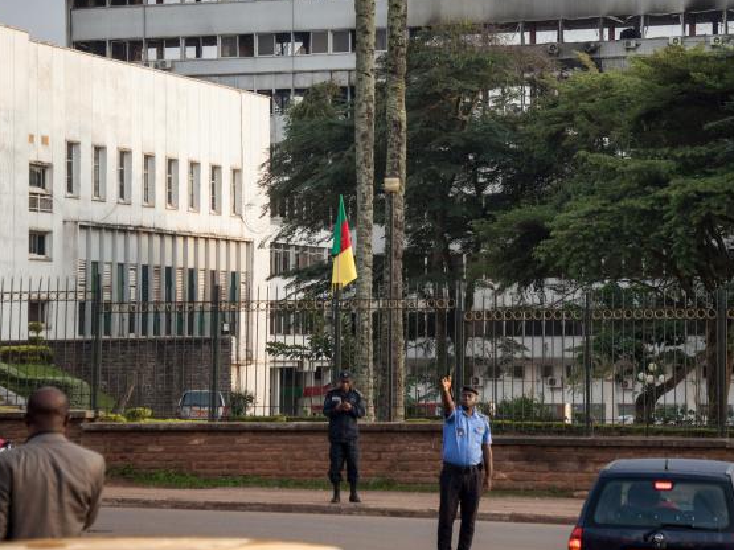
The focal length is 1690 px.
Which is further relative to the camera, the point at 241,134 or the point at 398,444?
the point at 241,134

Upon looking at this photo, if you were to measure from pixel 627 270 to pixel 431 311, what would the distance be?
61.1ft

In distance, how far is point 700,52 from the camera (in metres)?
44.0

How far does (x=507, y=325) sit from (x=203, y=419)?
545 cm

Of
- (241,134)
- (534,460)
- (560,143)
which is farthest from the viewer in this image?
(241,134)

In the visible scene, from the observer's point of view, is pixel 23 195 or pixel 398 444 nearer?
pixel 398 444

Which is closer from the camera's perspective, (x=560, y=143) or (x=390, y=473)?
(x=390, y=473)

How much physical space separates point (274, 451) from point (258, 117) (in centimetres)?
5012

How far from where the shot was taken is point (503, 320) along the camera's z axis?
25.6 meters

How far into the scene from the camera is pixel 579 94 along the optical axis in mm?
51067

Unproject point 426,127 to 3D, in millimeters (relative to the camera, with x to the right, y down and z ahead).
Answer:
(1924, -4770, 54554)

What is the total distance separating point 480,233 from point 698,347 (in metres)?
23.8

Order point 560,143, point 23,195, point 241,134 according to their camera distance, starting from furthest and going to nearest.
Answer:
point 241,134 → point 23,195 → point 560,143

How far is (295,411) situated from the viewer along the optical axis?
28712 mm

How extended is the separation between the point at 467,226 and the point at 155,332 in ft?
89.3

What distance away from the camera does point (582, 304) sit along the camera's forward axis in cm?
2578

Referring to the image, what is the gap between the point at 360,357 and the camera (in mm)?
29056

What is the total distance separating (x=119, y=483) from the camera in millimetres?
27373

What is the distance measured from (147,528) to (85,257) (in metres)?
46.8

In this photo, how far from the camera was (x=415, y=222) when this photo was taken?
181ft

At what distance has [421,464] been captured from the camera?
87.1 feet

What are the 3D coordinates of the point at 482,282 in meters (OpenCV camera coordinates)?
(3.56, 0.23, 52.24)

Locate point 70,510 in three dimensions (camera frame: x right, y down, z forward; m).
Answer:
(-1.47, 1.17, 8.48)
